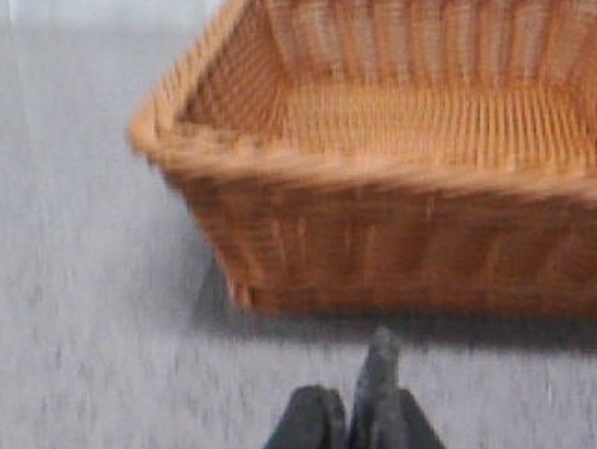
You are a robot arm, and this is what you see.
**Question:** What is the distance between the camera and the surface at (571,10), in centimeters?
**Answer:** 56.8 cm.

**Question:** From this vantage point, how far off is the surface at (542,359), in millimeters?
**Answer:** 304 mm.

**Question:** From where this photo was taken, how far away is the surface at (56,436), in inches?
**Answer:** 10.4 in.

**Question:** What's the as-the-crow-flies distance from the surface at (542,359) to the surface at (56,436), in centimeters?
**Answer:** 15.7 cm.

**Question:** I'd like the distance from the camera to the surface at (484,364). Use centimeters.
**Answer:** 30.0 cm.

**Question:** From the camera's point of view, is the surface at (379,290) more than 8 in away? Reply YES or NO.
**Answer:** YES.

